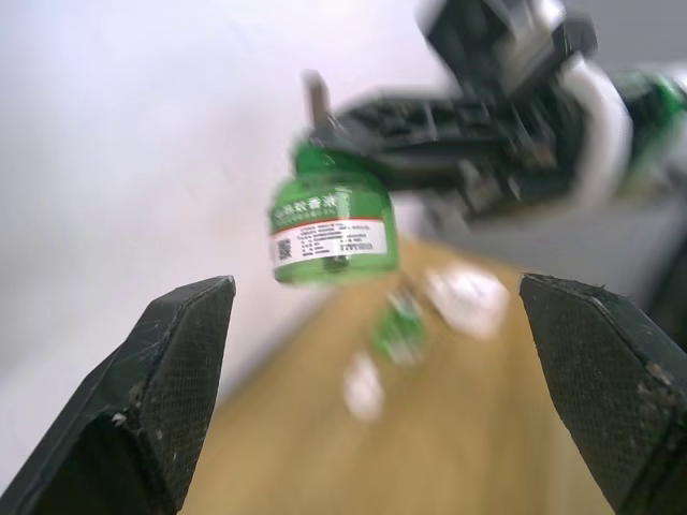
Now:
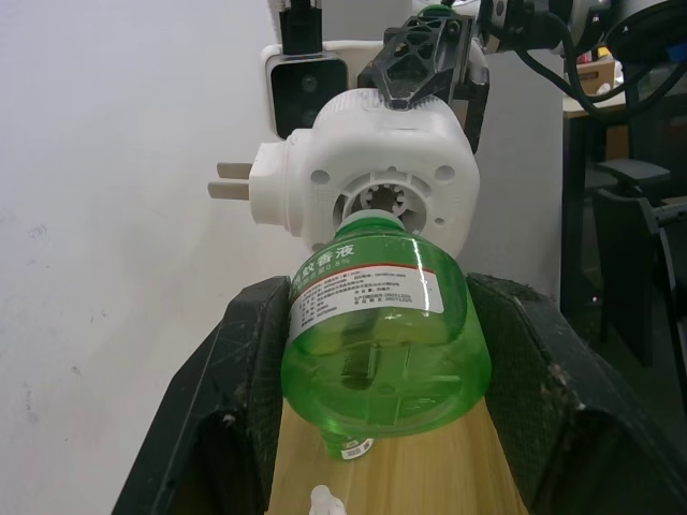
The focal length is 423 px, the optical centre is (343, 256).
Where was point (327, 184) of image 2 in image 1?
moved
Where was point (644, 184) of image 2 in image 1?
out of view
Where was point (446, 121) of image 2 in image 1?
moved
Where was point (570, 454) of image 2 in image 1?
on the gripper
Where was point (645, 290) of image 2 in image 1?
out of view
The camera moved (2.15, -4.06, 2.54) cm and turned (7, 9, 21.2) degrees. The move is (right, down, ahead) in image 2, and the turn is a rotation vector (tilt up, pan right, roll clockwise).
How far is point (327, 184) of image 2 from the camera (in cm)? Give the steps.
Same point in image 1: it moved, so can't triangulate
Estimated depth ≈ 12.1 cm
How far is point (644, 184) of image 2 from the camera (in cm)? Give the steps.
Same point in image 1: out of view, so can't triangulate
Estimated depth ≈ 84.5 cm
